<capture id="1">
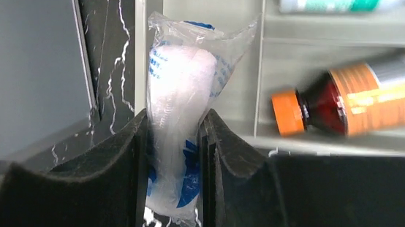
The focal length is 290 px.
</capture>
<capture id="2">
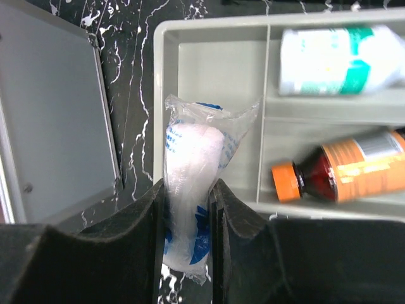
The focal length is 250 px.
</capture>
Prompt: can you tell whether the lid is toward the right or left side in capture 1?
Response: Right.

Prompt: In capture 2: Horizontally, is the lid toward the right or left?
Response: Right.

